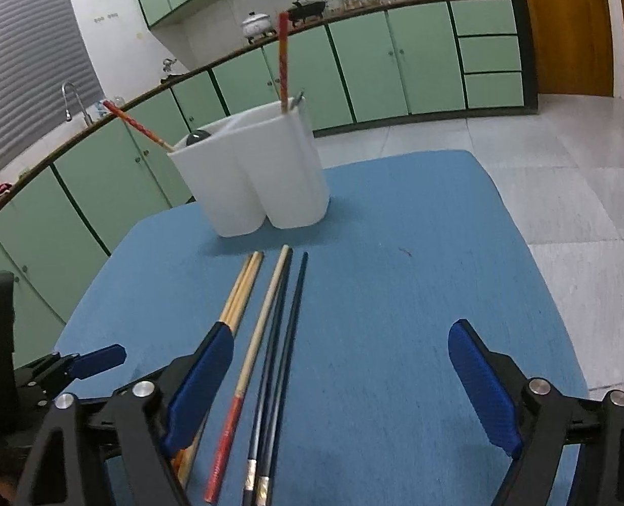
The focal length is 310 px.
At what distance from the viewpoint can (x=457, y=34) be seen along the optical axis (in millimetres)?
1287

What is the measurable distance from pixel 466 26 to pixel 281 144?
174.1cm

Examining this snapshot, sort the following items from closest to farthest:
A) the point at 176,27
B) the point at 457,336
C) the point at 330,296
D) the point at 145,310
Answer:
the point at 457,336, the point at 330,296, the point at 145,310, the point at 176,27

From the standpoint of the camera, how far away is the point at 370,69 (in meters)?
1.634

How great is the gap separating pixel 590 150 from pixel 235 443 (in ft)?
5.728

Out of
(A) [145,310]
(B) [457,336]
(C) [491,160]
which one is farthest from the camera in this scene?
(C) [491,160]

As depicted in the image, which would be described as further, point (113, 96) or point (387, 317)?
point (113, 96)

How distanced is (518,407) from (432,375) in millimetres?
115

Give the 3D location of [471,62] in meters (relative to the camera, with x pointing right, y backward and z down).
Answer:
(0.899, -1.374, -1.100)

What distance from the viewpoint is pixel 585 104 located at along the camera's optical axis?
53.67 inches

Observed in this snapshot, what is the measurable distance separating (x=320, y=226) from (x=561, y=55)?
2565 millimetres

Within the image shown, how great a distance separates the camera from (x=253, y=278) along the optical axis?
291 mm

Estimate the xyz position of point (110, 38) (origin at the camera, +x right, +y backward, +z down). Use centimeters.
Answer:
(-159.8, -156.8, -158.0)

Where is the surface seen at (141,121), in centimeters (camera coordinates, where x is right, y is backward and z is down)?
(-99.4, -148.0, -72.9)

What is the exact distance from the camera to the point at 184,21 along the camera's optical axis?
84.46 inches

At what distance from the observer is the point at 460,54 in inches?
53.77

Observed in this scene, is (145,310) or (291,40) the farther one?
(291,40)

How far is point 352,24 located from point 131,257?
176.1 centimetres

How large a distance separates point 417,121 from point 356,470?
2001 mm

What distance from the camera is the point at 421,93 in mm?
1632

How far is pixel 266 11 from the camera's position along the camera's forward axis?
1951mm

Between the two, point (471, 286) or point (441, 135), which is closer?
point (471, 286)

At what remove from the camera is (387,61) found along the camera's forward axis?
1.559 metres
